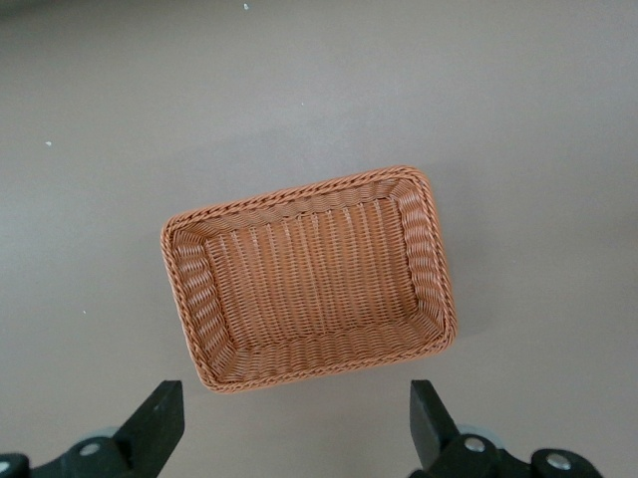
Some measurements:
**Question:** What's the physical length of the brown basket, in inches?
**Answer:** Around 13.4 in

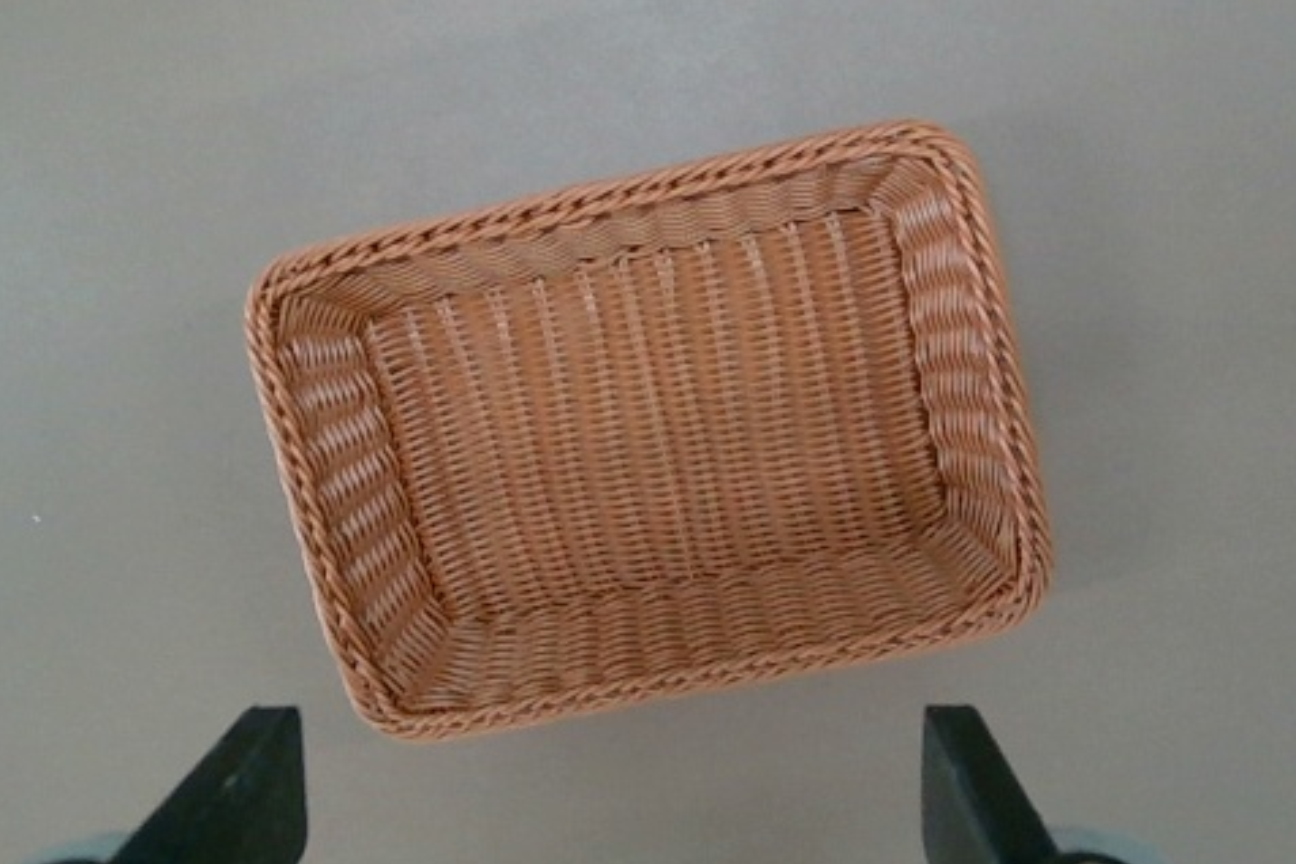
**Question:** What's the physical length of the brown wicker basket, in inches?
**Answer:** Around 13.4 in

